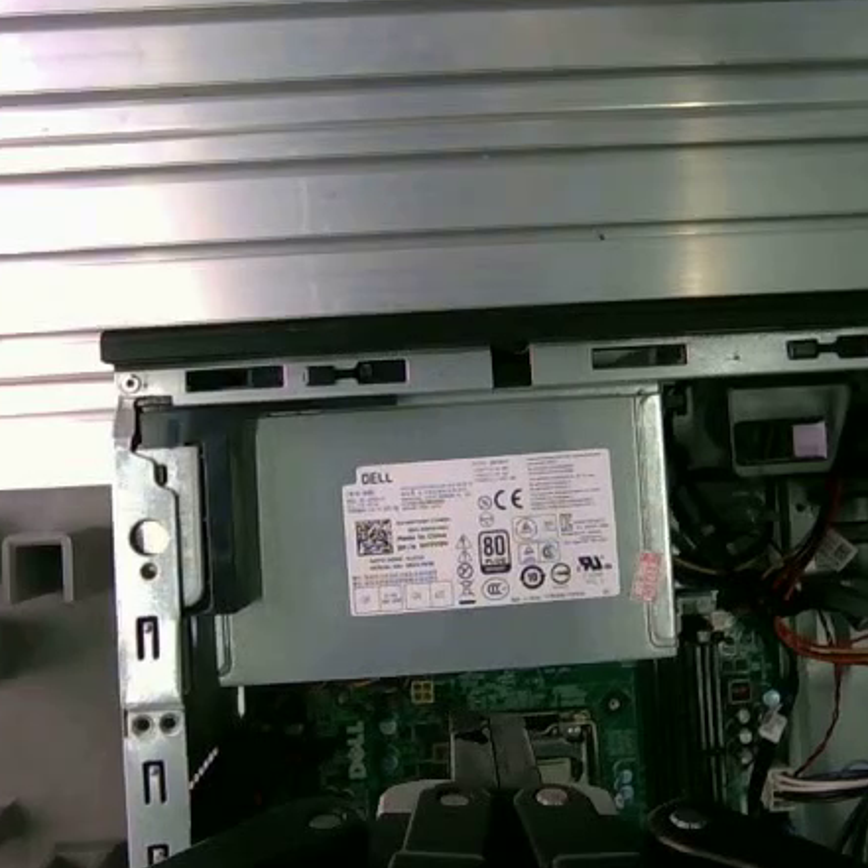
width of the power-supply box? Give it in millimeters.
~76mm
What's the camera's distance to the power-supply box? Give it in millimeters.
~222mm
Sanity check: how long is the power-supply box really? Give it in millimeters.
~116mm
